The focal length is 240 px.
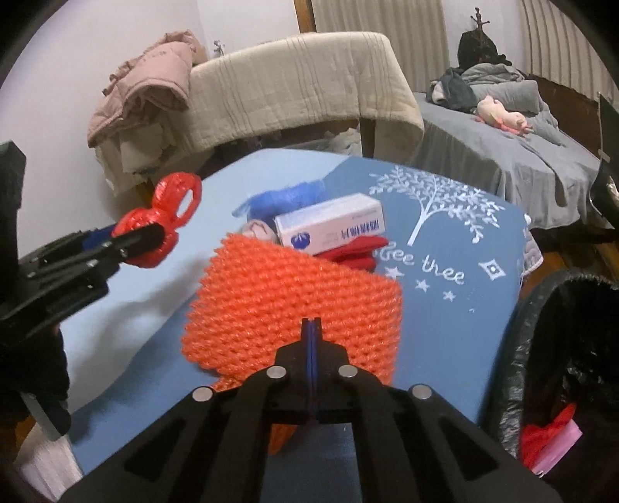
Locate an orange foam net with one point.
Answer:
(294, 302)

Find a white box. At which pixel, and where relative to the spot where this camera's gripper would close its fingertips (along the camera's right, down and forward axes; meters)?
(329, 228), offset (0.017, -0.069, 0.089)

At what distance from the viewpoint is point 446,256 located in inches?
8.48

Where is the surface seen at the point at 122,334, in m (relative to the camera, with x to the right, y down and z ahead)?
(-0.219, 0.082, 0.205)

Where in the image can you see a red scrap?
(360, 252)

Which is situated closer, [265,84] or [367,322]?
[367,322]

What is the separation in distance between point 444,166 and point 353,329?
3.279ft

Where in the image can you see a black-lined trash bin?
[561, 356]

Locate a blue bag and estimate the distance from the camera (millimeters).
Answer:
(286, 197), 257 millimeters

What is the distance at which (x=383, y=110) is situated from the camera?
0.510 m

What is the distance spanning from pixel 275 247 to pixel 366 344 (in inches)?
3.70

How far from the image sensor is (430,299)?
18.6 cm

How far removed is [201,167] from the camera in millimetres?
1673

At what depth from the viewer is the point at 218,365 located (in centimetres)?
14.1

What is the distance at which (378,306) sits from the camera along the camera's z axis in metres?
0.152

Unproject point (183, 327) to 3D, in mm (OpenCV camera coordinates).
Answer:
(-124, 62, 205)

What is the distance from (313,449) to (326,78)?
28.14 inches

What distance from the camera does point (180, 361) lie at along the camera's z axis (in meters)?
0.177

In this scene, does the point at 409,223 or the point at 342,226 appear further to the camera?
the point at 409,223

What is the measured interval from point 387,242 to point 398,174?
0.196 m

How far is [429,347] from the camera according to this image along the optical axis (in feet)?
0.516

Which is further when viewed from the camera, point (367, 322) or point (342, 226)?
point (342, 226)
